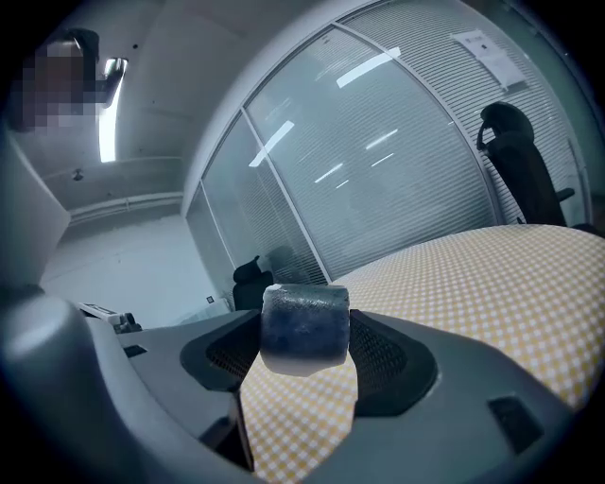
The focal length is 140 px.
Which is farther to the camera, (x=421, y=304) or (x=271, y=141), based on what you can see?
(x=271, y=141)

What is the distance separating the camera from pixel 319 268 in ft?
3.261

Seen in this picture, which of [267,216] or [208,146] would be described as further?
[208,146]

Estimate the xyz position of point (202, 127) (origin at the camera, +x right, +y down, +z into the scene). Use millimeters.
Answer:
(-1301, -1467, 1315)

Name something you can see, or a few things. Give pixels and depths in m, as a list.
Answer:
- small dark blue-grey rounded block [305,320]: 0.087 m

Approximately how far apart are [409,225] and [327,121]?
2.477 ft

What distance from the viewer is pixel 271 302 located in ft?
0.302

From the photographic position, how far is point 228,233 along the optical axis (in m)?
1.463

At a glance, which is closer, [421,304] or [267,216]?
[421,304]

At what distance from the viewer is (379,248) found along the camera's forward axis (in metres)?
0.752

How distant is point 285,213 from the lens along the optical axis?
3.369 ft

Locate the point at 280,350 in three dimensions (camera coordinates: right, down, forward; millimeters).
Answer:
(-16, 74, 83)

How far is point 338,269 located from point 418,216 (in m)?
0.562

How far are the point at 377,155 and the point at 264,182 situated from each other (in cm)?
81.3

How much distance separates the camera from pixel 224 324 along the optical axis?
0.065 metres

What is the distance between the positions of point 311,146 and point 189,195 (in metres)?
2.042

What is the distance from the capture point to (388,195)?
664 millimetres

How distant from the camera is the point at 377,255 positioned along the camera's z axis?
0.766 metres
